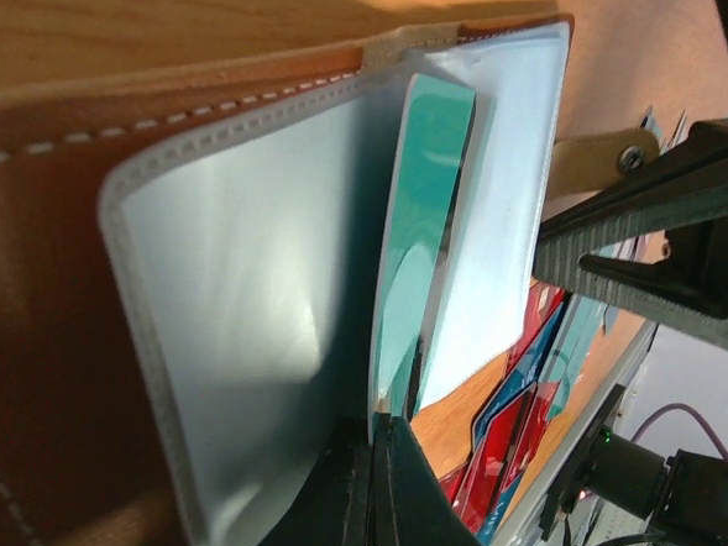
**what is distance of point (x=236, y=288) to the camera
A rough figure will do. Write numbers in words.**
Seventy-four millimetres.

**Could you estimate how far point (x=665, y=5) is from the camera? A rough figure will do. Write numbers in words.**
Two hundred twelve millimetres.

**Need to know how much deeper point (x=591, y=10) is than point (x=466, y=290). A rough figure will do. Write numbers in words.**
Twenty-six millimetres.

**What is the distance between point (x=591, y=10) and point (x=466, y=290), measured point to point? A rough figure will do. Write numbers in words.**
One hundred three millimetres.

**Please determine how far apart point (x=98, y=437) and point (x=173, y=188) are. A rough figure will do. Write numbers in words.**
Thirty-seven millimetres.

